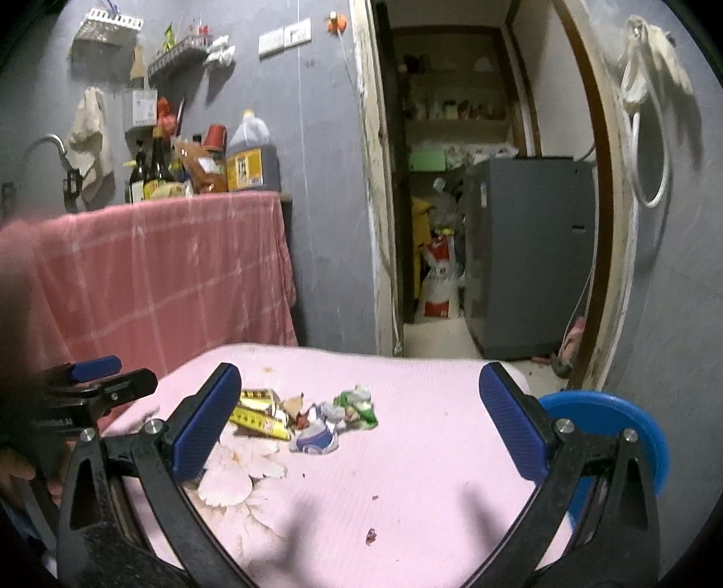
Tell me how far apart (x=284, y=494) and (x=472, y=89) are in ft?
7.241

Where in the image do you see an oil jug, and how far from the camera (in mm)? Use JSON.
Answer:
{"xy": [251, 158], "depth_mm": 607}

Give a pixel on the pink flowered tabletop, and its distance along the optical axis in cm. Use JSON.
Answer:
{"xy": [429, 452], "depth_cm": 19.4}

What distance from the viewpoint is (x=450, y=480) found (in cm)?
16.2

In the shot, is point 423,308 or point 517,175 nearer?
point 517,175

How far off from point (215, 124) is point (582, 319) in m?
1.519

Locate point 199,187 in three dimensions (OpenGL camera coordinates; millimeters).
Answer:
(-392, 247, -580)

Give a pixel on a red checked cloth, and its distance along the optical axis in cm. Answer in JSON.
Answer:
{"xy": [158, 272], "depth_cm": 32.1}

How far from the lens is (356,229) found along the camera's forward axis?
0.689 meters

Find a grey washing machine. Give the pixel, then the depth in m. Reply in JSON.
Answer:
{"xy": [529, 253], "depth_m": 0.905}

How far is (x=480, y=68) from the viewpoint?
1.376 metres

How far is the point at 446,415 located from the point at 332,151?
24.79 inches

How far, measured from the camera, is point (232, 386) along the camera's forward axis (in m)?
0.096

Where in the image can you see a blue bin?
(608, 412)

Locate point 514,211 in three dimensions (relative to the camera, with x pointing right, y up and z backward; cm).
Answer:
(57.7, 27.6, -87.4)

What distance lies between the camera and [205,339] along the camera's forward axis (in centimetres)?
42.3

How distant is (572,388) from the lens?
0.744 meters

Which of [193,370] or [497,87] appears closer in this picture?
[193,370]

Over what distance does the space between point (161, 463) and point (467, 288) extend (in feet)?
4.974

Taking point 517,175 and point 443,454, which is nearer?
point 443,454

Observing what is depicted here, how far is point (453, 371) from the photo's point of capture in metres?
0.307

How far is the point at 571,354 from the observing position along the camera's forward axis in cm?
87.2
